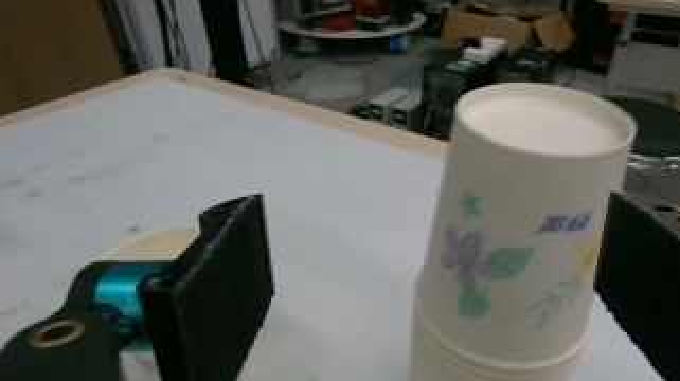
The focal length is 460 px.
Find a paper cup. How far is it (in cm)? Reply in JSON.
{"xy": [543, 136], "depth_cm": 13.3}
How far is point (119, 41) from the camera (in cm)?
174.0
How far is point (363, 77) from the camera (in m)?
2.503
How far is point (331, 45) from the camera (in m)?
2.928
